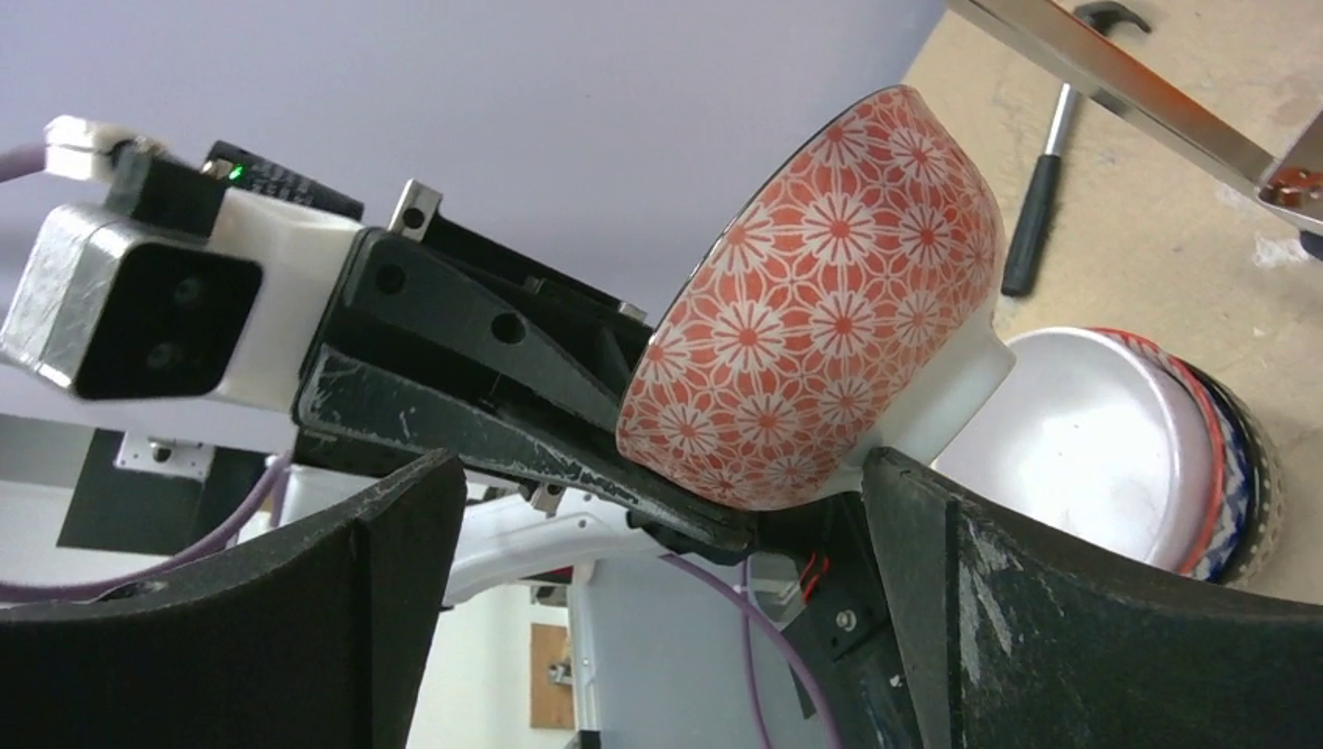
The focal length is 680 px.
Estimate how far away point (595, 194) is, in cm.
61.8
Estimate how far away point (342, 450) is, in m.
0.324
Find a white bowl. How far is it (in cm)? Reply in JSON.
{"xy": [1081, 448], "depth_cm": 28.1}
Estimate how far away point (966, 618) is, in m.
0.099
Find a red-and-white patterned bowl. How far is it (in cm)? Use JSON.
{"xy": [824, 354], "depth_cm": 13.0}
